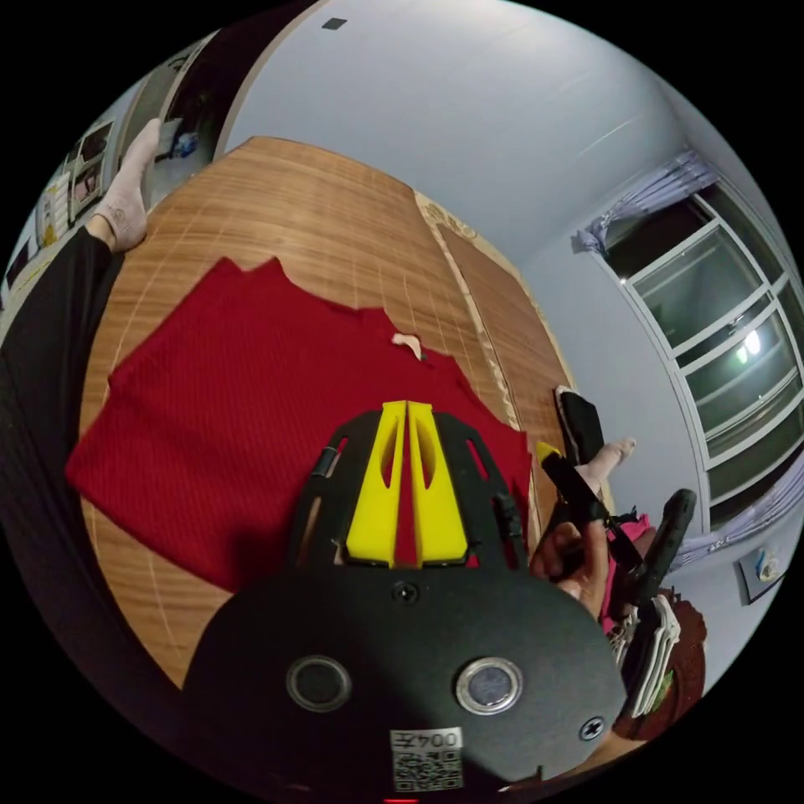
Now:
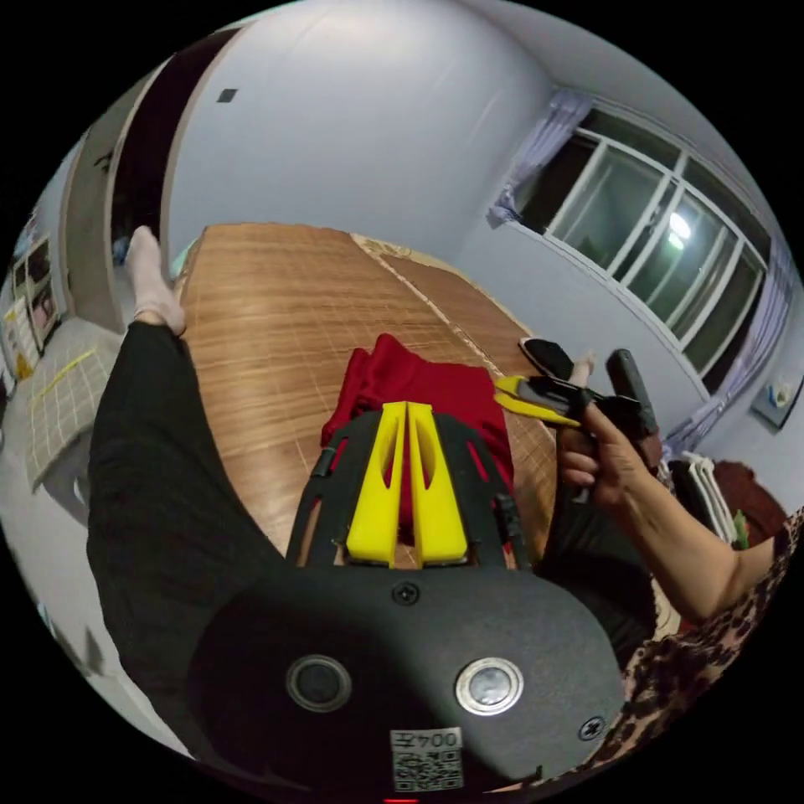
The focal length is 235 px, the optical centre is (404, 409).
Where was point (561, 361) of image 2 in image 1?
[592, 434]
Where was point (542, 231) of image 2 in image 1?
[623, 277]
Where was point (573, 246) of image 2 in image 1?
[648, 307]
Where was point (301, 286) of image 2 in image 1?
[304, 220]
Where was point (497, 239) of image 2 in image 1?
[575, 265]
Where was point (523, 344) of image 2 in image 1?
[558, 393]
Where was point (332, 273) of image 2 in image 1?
[361, 219]
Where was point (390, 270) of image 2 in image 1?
[440, 242]
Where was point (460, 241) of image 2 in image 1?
[535, 251]
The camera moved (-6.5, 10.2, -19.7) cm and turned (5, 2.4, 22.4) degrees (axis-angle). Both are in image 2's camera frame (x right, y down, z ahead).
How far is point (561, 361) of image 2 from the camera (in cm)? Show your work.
Match in image 1: (592, 434)
Lens distortion: too large to triangulate
Estimated depth: about 94.0 cm
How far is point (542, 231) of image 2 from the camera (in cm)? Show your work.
Match in image 1: (623, 277)
Lens distortion: too large to triangulate
Estimated depth: about 179.4 cm
